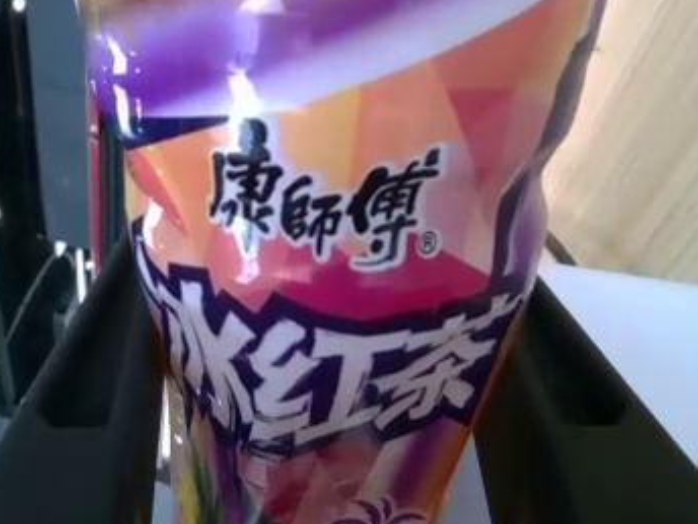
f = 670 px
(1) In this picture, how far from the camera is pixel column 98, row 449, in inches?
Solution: 2.9 inches
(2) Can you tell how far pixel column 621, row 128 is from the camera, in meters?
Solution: 0.272 meters
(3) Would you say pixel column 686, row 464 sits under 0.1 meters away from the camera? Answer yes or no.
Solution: yes
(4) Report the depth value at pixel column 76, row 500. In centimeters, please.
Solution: 6.9 centimeters
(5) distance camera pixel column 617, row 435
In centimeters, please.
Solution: 8.4 centimeters
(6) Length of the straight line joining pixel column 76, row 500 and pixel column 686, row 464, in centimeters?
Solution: 6.8 centimeters
